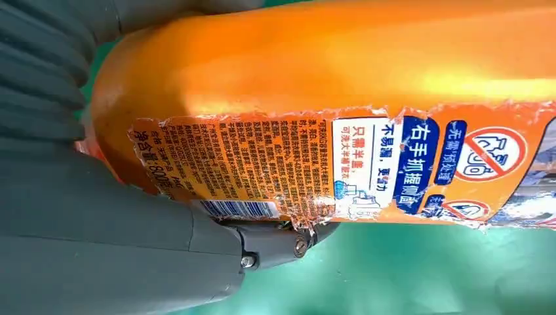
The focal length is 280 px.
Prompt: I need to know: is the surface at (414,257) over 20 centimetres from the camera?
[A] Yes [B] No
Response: [A]

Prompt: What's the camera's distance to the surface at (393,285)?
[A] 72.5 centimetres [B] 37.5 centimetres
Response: [B]

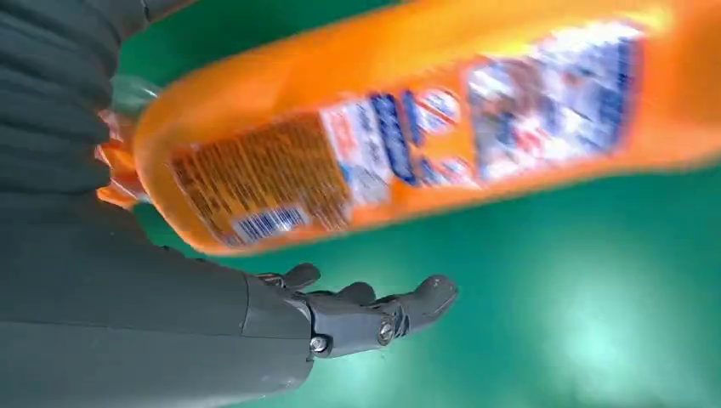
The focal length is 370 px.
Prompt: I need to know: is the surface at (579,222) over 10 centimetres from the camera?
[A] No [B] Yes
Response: [B]

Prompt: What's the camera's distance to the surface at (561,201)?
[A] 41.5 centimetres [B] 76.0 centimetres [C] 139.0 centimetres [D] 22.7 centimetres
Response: [D]

